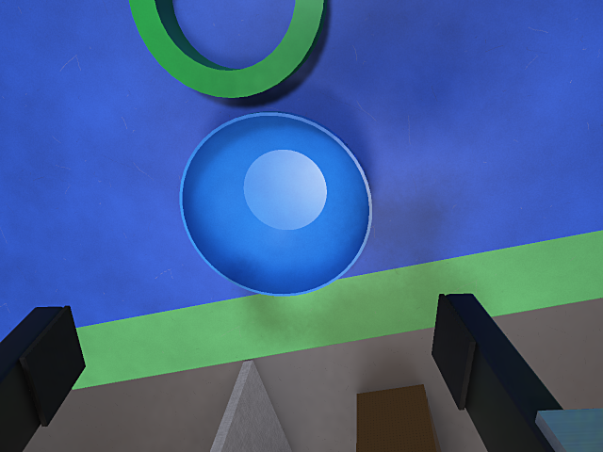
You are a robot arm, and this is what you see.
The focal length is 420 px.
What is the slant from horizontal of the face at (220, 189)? 39 degrees
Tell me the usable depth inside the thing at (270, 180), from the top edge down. 4.0 centimeters
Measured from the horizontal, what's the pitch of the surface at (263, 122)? 54 degrees
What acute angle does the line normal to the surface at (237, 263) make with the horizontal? 21 degrees
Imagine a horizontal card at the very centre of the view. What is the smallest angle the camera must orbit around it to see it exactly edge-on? 66 degrees
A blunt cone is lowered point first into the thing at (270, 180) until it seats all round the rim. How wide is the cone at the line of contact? 10.9 centimeters
